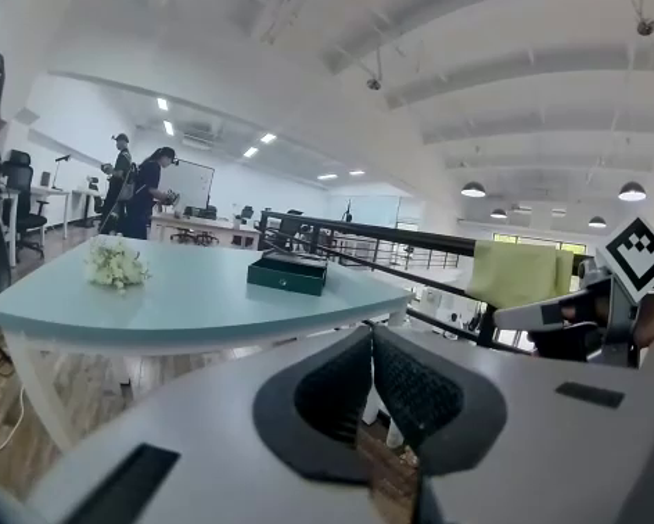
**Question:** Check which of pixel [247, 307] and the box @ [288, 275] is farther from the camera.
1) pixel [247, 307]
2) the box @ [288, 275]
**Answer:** 2

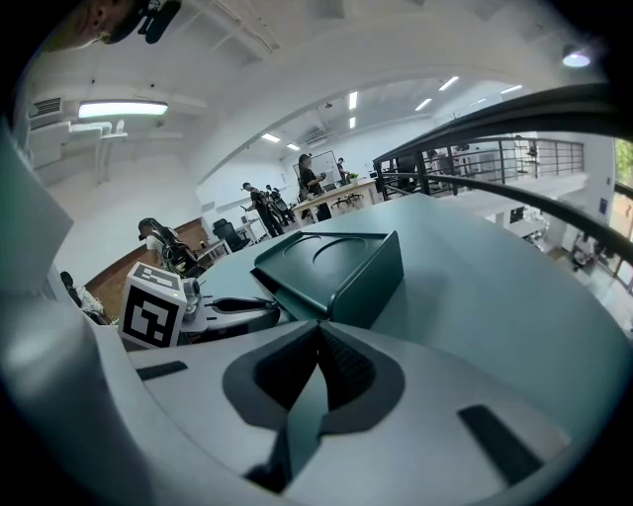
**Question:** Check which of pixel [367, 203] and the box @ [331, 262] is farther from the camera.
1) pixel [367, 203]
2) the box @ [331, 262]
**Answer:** 1

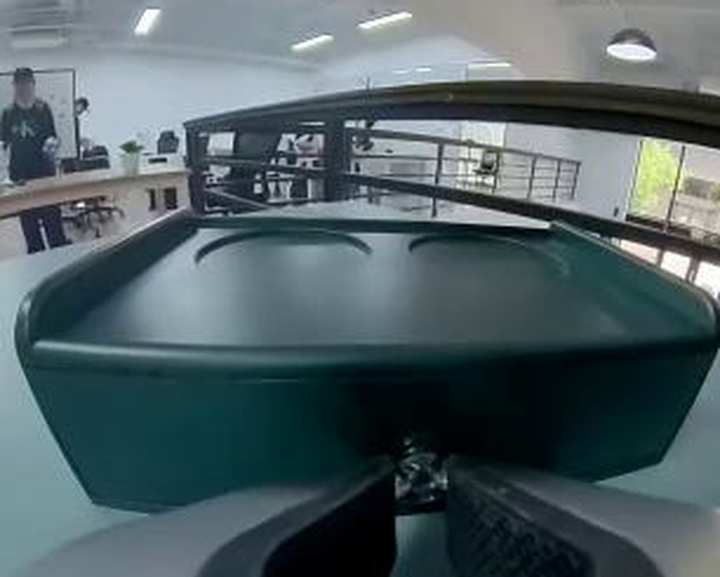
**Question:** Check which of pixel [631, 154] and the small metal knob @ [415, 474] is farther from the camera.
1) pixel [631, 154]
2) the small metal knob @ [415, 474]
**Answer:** 1

